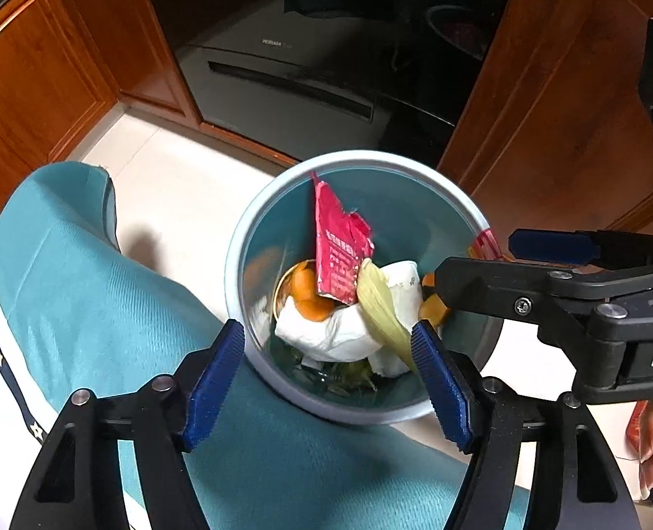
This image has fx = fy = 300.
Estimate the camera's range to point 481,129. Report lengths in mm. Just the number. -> 318
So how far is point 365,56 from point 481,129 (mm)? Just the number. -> 177
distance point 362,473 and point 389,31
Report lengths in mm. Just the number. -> 408
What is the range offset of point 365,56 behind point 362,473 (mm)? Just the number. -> 183
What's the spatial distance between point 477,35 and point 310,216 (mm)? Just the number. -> 272
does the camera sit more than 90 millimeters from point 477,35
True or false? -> true
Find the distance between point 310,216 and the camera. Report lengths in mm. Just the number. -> 312
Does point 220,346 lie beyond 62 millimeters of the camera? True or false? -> true
